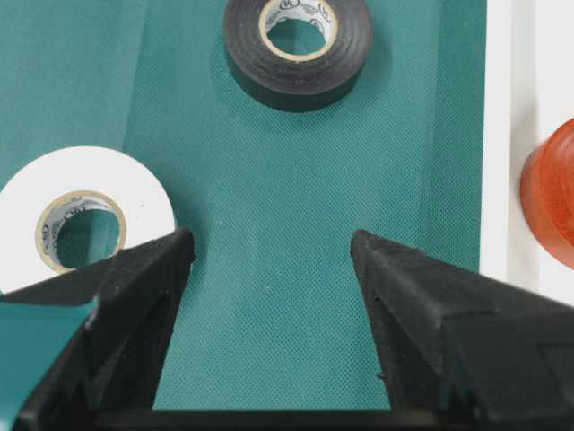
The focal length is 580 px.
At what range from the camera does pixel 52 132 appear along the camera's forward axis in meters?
0.270

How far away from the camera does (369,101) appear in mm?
282

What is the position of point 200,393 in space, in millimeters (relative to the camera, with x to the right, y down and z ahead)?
(-35, 71, 244)

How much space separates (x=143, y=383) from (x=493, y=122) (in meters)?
0.179

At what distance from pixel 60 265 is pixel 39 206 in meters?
0.026

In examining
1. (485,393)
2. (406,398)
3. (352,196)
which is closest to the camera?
(485,393)

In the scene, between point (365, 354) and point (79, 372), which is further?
point (365, 354)

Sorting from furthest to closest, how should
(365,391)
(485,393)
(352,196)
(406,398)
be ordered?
(352,196)
(365,391)
(406,398)
(485,393)

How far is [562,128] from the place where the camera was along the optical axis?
258 mm

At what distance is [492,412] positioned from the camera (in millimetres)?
78

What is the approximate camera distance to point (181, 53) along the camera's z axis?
28.3 centimetres

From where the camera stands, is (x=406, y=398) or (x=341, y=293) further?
(x=341, y=293)

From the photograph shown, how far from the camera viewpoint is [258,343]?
0.822ft

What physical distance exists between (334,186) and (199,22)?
0.106 metres

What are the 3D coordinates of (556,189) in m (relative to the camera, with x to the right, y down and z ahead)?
(0.118, -0.015, 0.251)

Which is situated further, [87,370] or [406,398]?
[406,398]

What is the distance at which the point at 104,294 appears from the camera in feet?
0.328

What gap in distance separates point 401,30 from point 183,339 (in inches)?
7.24

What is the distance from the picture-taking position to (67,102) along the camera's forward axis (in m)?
0.274

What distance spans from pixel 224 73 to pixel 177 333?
0.411 feet

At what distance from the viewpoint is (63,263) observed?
0.254 m

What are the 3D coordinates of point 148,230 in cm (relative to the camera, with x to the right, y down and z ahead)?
(-5.6, 0.3, 24.2)
